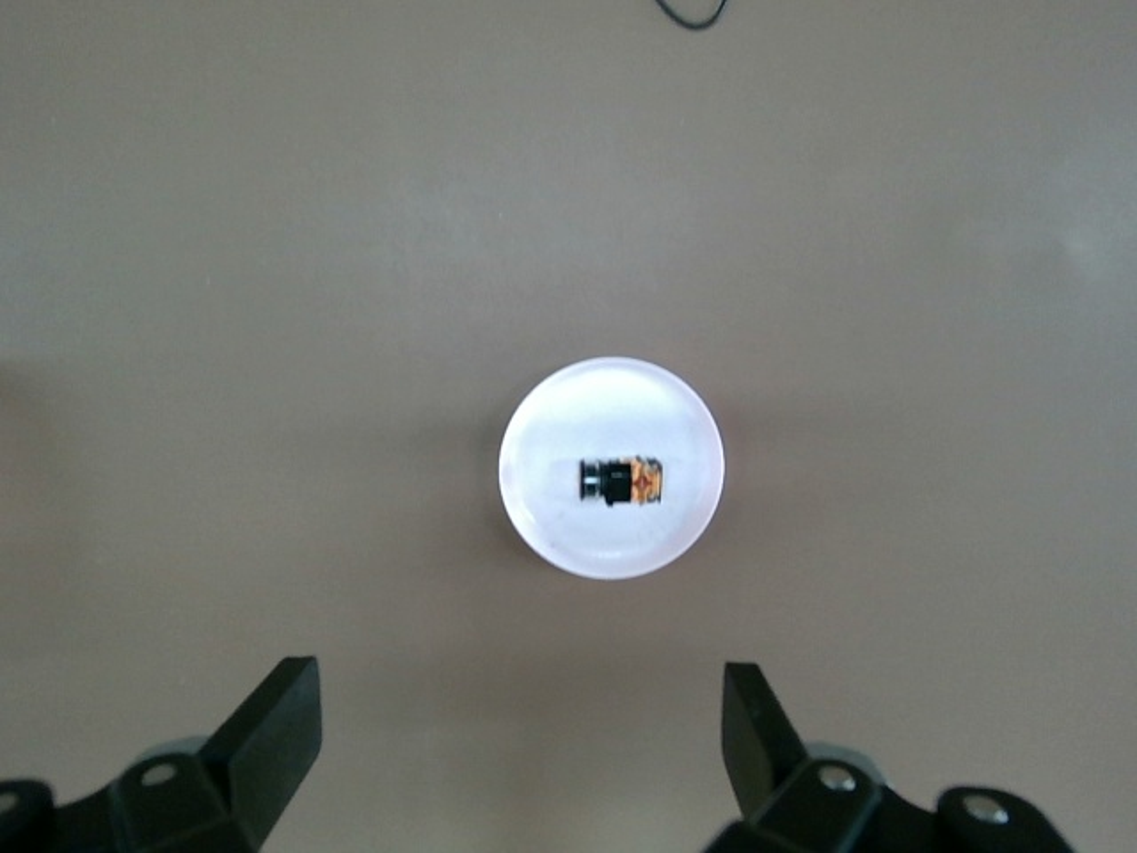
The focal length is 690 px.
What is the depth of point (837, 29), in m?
0.536
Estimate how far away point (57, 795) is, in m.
0.614
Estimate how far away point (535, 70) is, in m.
0.535
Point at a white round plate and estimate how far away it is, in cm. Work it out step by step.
Location: (601, 409)
Edges: (500, 468), (723, 468)
Size in the image = 723 - 500 = 223 px
Real size ≈ 18.6 cm
Depth = focal length · real size / size in the image = 690 · 18.6 / 223 = 57.6 cm
